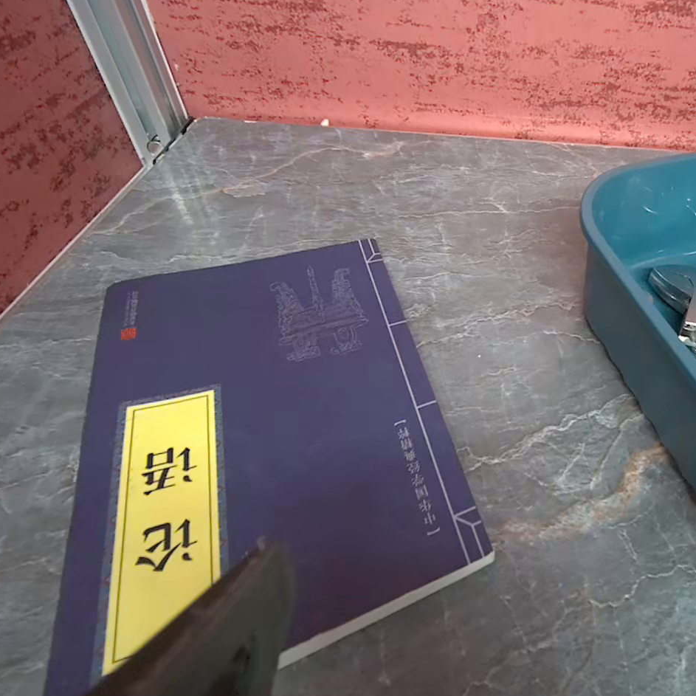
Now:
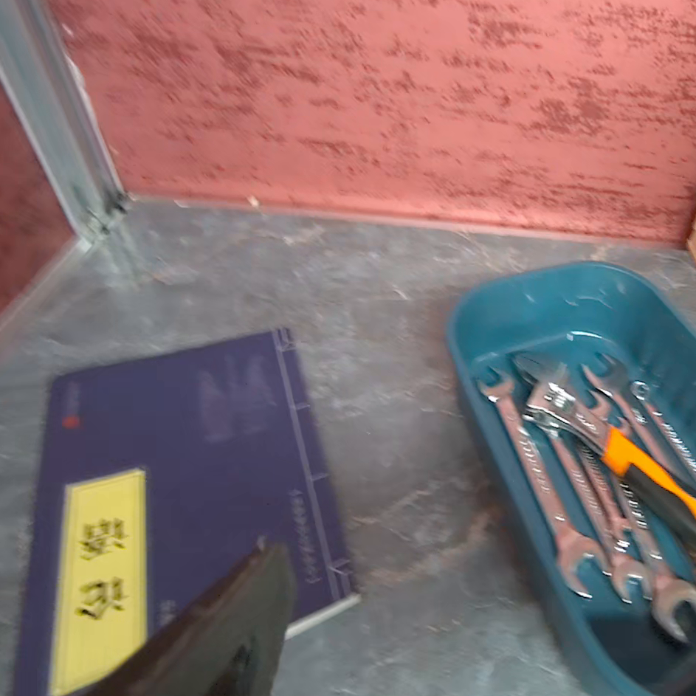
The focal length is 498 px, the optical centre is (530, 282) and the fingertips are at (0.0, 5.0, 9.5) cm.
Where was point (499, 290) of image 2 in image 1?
[640, 178]
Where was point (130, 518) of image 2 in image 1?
[198, 446]
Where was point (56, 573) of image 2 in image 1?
[109, 512]
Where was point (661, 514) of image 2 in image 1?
out of view
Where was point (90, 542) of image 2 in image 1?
[150, 473]
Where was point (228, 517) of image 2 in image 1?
[319, 449]
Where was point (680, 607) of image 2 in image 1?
out of view
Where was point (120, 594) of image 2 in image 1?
[187, 539]
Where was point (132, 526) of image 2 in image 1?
[201, 455]
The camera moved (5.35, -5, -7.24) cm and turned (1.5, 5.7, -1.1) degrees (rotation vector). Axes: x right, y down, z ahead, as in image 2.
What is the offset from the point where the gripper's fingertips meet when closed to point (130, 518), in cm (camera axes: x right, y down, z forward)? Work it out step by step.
Match in image 1: (198, 446)
Lens distortion: small, but non-square pixels can throw off triangulation
Depth by eye ≈ 25.2 cm
Right of the camera ≈ -20.3 cm
Down from the camera ≈ 11.2 cm
From the fingertips = (right, down, depth) - fingertips = (-20.3, 11.2, 25.2) - (0.0, 5.0, 9.5) = (-20.3, 6.2, 15.7) cm
Between the fingers? no
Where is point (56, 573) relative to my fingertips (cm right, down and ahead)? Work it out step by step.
Match in image 1: (109, 512)
Lens distortion: small
Without the rotation = (109, 512) rotated by (-1.5, -5.7, 1.1) degrees = (4, 542)
Disparity in x = 4 - 56 = -52 px
Pixels from centre = 4 - 530 = -526 px
Depth = (focal length × move right - pixels from centre × move ahead) / disparity = (498 × 5.35 - (-526) × (-7.24)) / (-52) = (2664.3 - 3808.24) / (-52) = -1143.94 / (-52) = 22.0 cm
Right of the camera ≈ -21.1 cm
Down from the camera ≈ 12.1 cm
From the fingertips = (right, down, depth) - fingertips = (-21.1, 12.1, 22.0) - (0.0, 5.0, 9.5) = (-21.1, 7.1, 12.5) cm
Between the fingers? no
